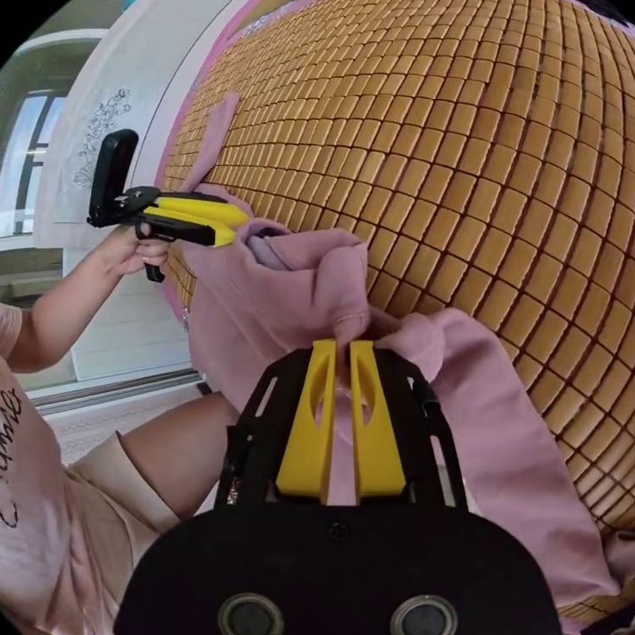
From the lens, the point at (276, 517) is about 4.3 centimeters away.
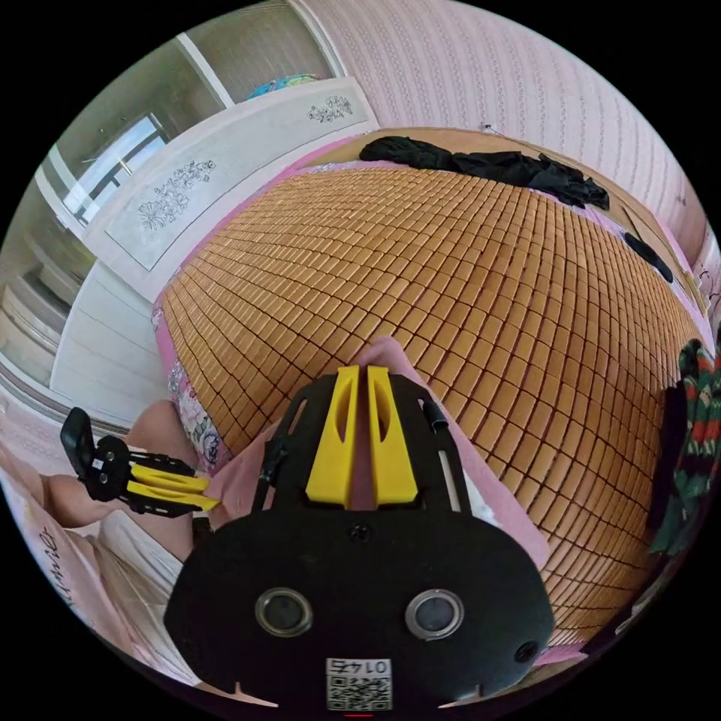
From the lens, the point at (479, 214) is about 32.0 centimeters away.
